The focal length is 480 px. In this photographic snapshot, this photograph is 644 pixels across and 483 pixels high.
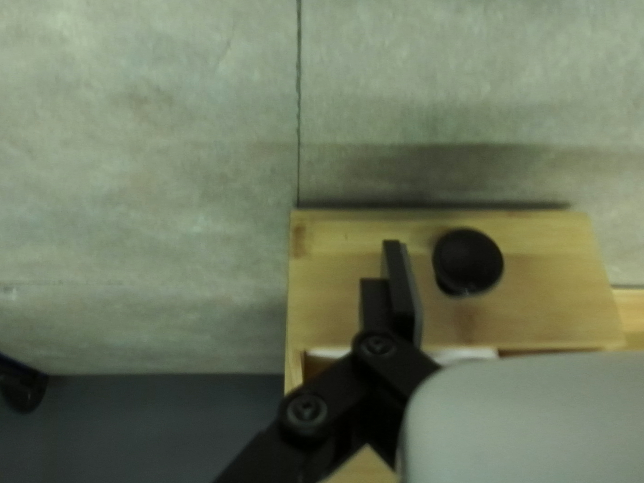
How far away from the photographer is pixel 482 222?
0.767 feet

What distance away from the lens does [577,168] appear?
0.735 feet

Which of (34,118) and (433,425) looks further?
(34,118)

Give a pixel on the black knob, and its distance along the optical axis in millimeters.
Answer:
(468, 259), 211 millimeters

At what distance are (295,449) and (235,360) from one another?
1.613 ft

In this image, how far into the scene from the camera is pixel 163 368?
1.957ft

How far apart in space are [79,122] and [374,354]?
0.16 m

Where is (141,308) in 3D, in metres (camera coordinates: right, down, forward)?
(-0.147, 0.055, 0.396)

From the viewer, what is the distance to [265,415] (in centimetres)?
62.4

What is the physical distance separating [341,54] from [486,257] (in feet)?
0.35

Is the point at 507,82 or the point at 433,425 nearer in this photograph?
the point at 433,425

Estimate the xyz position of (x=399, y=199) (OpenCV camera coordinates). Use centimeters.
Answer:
(4.0, -2.2, 24.8)

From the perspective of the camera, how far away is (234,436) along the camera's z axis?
0.61 m

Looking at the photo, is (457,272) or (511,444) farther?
(457,272)

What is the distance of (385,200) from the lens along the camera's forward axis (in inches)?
9.81

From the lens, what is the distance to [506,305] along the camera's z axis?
0.22 meters

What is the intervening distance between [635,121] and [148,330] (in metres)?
0.41

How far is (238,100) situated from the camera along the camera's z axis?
184mm
